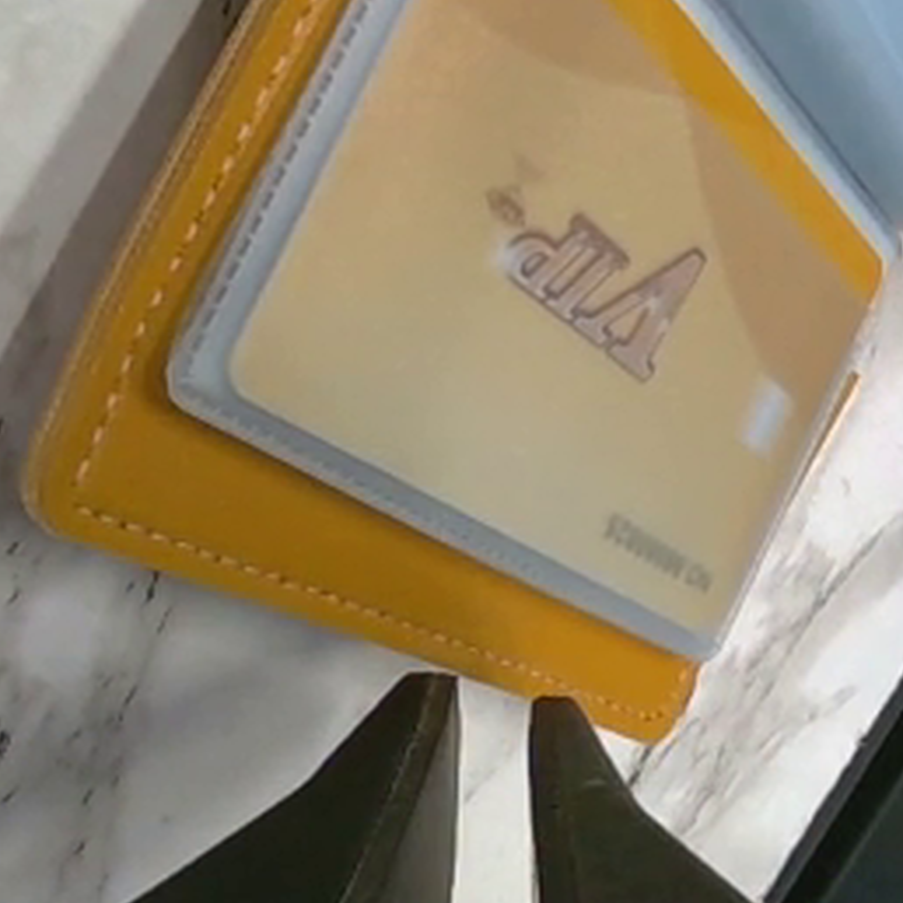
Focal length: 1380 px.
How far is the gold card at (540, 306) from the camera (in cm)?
13.6
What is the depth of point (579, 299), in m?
0.14
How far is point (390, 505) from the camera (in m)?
0.13
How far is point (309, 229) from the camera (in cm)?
11.1
